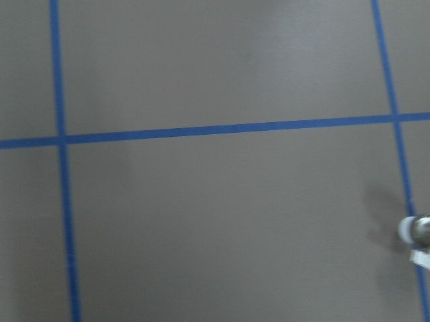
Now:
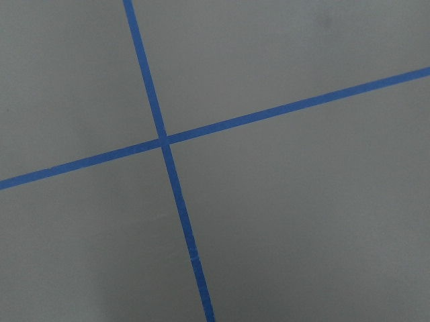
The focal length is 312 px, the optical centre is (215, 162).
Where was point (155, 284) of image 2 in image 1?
[24, 285]
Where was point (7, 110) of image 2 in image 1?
out of view
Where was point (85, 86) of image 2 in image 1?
out of view
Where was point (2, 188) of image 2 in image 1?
out of view
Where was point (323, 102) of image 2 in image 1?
[229, 132]
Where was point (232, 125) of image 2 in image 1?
[135, 138]
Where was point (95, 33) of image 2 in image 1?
[15, 22]
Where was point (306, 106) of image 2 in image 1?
[212, 132]
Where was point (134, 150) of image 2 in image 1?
[30, 145]
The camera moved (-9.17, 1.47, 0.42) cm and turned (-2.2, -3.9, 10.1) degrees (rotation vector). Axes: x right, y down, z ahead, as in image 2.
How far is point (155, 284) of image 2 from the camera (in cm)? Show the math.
In image 1: (24, 285)
Lens distortion: small
Corrected for the turn = (24, 285) rotated by (2.2, 3.9, -10.1) degrees = (77, 295)
Shift in x = 77 - 155 = -78 px
Pixels from centre = 77 - 215 = -138 px
Depth = (focal length * move right - pixels from centre * move ahead) / shift = (312 * (-9.17) - (-138) * 0.42) / (-78) = (-2861.04 - (-57.96)) / (-78) = -2803.08 / (-78) = 35.9 cm
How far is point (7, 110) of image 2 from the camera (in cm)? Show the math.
In image 1: out of view, so can't triangulate
Depth ~ 35.7 cm
